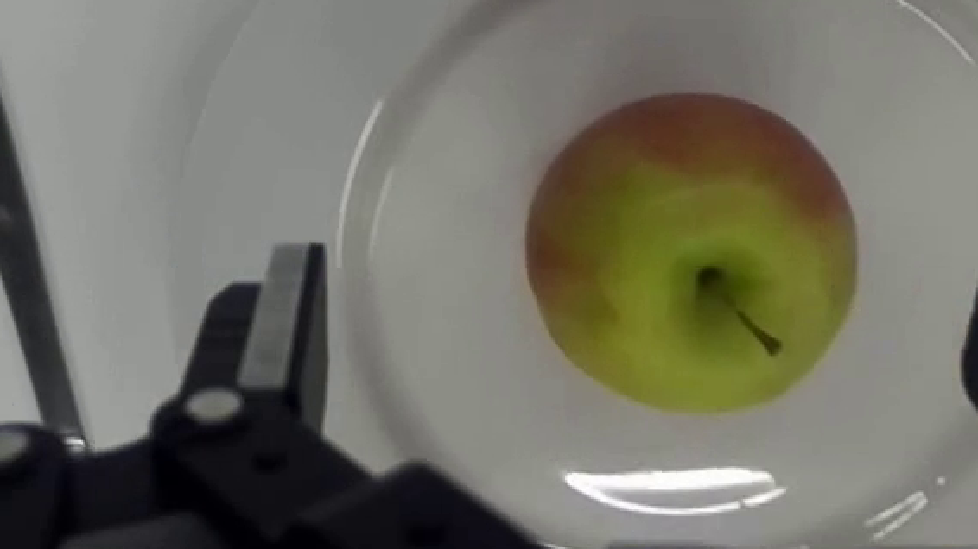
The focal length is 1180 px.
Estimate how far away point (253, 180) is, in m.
0.277
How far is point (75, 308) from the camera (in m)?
0.304
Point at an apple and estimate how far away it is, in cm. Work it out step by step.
Location: (692, 223)
Endpoints: (526, 252), (856, 252)
Size in the image = 856 - 526 = 330 px
Actual size ~ 6.5 cm
Depth = focal length * actual size / size in the image = 1180 * 6.5 / 330 = 23.2 cm
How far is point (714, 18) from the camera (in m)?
0.278
